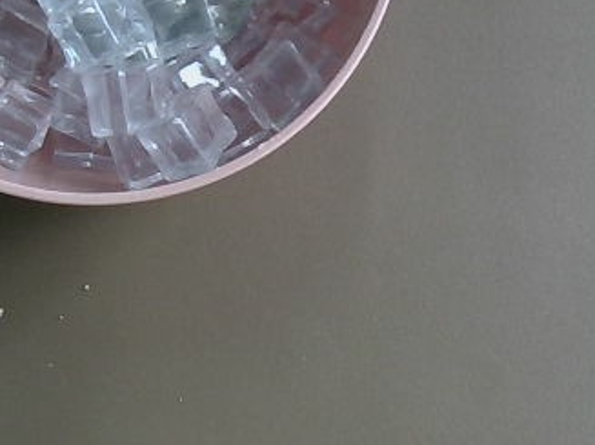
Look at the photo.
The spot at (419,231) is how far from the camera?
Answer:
about 36.0 cm
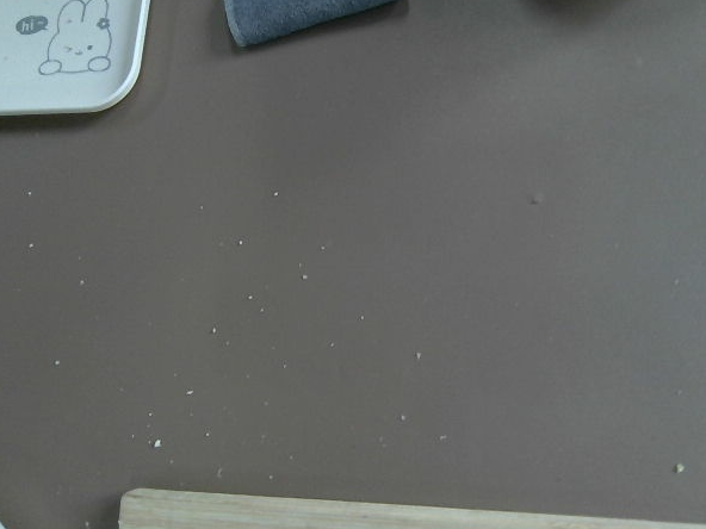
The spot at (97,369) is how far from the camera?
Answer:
about 34.1 cm
